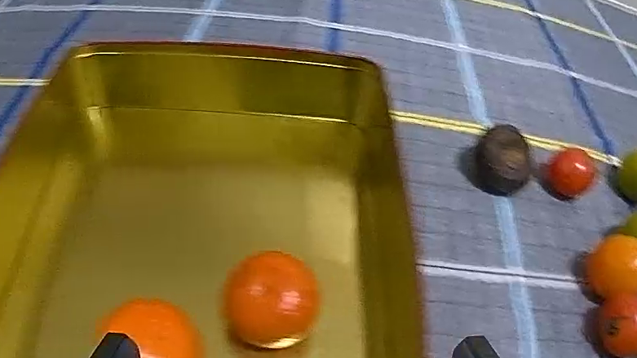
(1) width of the orange fruit seen at <271, 293>? Measure in centimetres.
Solution: 3.7 cm.
(2) Which one is deeper in the image, the red tomato seen at <569, 171> or the orange tomato seen at <624, 263>?
Solution: The red tomato.
(3) I'd like to know the distance between the orange fruit seen at <271, 293> and the orange tomato seen at <624, 263>. Measure in centimetres.
Solution: 17.6 cm.
